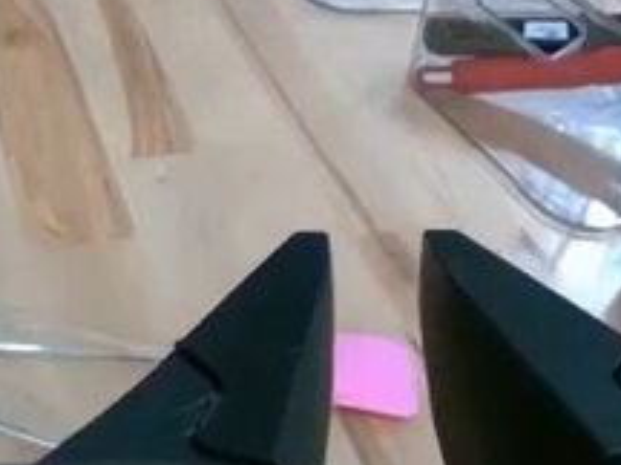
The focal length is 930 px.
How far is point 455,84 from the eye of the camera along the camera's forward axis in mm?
496

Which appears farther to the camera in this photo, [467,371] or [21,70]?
[21,70]

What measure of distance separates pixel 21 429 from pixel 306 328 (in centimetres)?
24.6

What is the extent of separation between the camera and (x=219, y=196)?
405 mm

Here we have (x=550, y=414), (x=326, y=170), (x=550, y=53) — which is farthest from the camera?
(x=550, y=53)

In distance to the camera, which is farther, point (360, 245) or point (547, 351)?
point (360, 245)

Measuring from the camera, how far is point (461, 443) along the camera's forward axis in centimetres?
9.3

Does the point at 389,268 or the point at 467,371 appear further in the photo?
the point at 389,268

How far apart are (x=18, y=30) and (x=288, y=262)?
0.41m

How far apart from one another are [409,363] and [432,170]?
0.415ft

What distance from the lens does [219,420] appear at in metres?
0.07

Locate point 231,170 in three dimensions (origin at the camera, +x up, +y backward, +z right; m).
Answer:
(0.028, -0.420, -0.035)

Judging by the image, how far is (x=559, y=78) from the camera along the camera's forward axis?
490 millimetres

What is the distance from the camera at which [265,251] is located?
38.8 centimetres

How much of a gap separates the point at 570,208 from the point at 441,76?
10.0 cm

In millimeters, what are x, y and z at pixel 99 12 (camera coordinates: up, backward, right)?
(118, -494, -114)

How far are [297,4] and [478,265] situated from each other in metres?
0.47

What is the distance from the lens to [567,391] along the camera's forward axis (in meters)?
0.07

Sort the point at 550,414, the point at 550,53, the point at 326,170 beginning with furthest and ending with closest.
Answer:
1. the point at 550,53
2. the point at 326,170
3. the point at 550,414

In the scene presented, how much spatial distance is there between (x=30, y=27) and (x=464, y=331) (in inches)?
16.78

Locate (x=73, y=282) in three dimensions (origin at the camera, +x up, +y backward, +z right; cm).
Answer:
(-1.8, -35.3, -8.8)

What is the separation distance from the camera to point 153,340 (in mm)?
341

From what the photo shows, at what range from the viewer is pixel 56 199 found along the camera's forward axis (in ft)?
1.26
